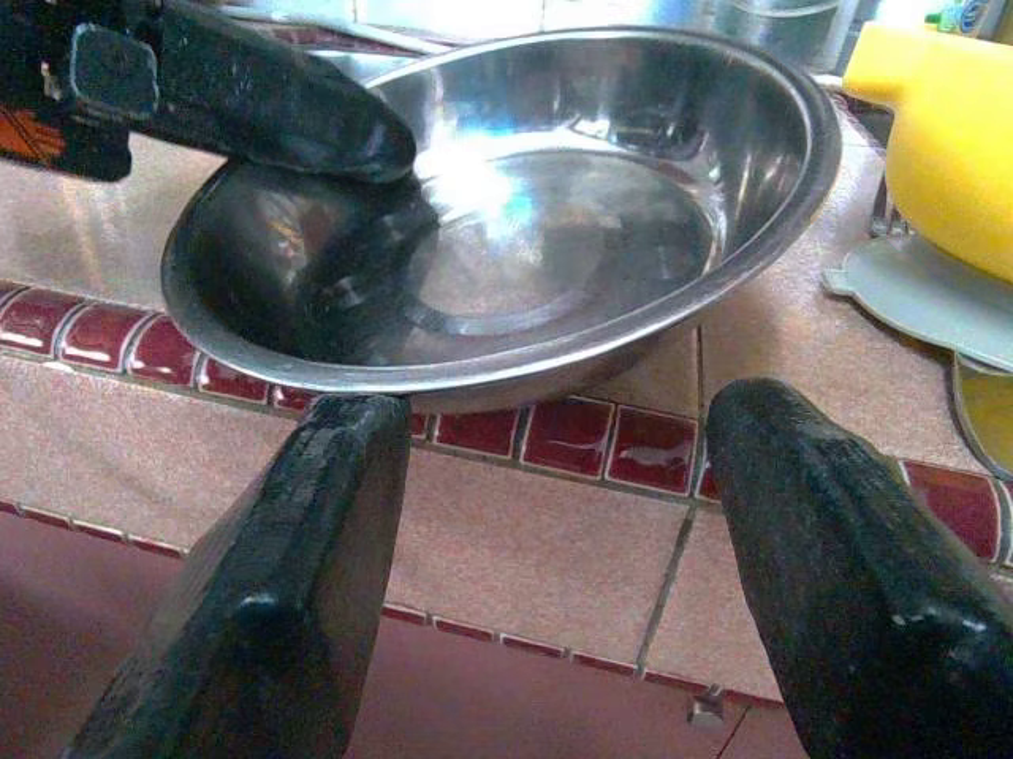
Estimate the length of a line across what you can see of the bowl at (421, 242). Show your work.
True size ≈ 13.4 cm
Edge pixels: (168, 306), (839, 139)
Size in pixels = √((839 - 168)² + (306 - 139)²) = 691 px
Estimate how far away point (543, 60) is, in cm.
19.8
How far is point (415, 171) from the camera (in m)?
0.21
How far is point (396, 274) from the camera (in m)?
0.18
